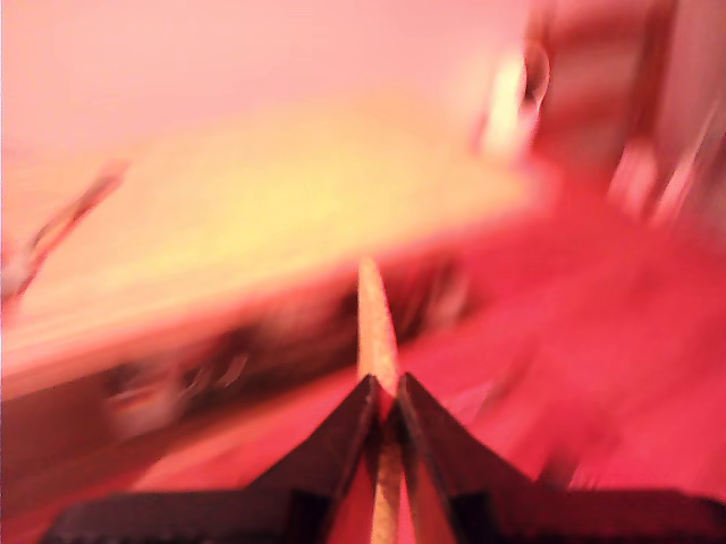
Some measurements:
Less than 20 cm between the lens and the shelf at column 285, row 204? nope
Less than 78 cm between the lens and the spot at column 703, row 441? yep
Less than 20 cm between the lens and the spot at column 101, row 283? nope
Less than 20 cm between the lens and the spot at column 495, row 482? yep
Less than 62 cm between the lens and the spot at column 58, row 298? yep
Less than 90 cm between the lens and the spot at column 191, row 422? yep
